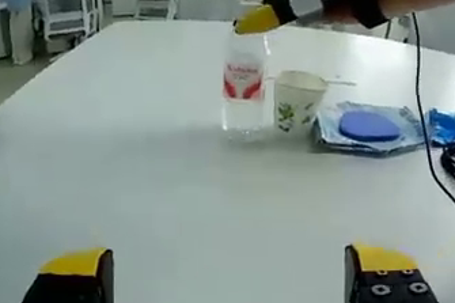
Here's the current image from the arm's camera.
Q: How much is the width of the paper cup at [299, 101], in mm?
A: 62 millimeters
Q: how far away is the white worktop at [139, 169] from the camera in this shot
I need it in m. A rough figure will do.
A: 0.32 meters
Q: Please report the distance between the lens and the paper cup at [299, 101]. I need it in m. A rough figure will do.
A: 0.35 meters
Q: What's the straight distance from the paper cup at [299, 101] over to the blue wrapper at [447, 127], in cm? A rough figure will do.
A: 33 centimeters
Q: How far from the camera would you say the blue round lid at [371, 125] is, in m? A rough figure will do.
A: 0.41 meters
